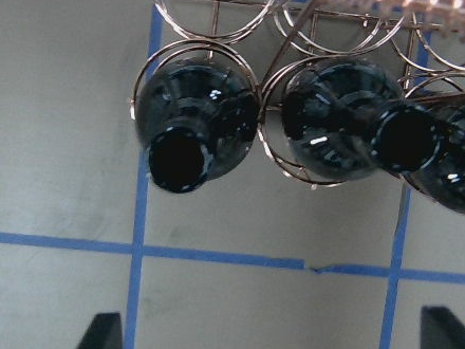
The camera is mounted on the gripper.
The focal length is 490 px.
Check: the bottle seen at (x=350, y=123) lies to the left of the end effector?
no
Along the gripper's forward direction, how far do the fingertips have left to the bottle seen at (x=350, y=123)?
Approx. 83 mm.
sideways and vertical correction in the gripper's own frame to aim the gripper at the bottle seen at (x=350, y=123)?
Right by 45 mm; up by 59 mm.
